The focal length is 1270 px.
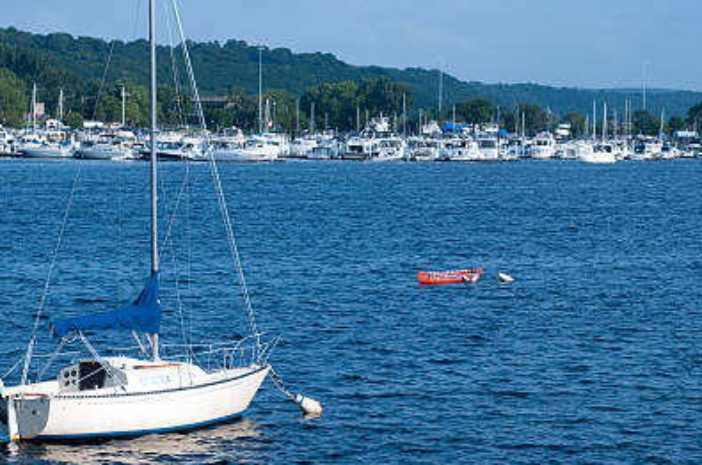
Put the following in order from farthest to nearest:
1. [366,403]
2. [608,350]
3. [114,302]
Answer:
[114,302]
[608,350]
[366,403]

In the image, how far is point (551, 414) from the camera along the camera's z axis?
48321 millimetres

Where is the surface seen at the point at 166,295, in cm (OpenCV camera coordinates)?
(-1144, 390, 7941)

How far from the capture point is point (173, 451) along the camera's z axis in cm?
4340

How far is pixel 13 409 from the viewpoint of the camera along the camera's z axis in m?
42.9

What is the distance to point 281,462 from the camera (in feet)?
140

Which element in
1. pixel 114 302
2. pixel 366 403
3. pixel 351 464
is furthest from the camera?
pixel 114 302

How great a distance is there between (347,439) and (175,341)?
20.2m

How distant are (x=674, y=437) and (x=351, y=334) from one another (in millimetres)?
23391

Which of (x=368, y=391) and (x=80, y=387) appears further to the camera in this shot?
(x=368, y=391)

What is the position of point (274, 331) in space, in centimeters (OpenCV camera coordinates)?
(-395, 511, 6619)

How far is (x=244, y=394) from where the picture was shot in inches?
1812

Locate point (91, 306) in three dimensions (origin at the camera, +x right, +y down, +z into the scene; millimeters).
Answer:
(-15123, 4295, 74938)

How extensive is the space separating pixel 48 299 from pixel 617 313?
33.8m

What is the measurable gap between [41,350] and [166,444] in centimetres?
1909

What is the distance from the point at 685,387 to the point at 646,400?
9.85 ft

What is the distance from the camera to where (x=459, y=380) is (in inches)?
2136

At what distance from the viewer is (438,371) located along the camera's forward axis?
56022mm

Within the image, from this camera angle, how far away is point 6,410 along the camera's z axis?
141ft

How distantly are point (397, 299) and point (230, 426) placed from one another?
32366 mm

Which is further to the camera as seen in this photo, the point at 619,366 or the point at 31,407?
the point at 619,366

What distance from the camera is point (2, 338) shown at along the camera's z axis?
209ft

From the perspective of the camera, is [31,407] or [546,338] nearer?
[31,407]
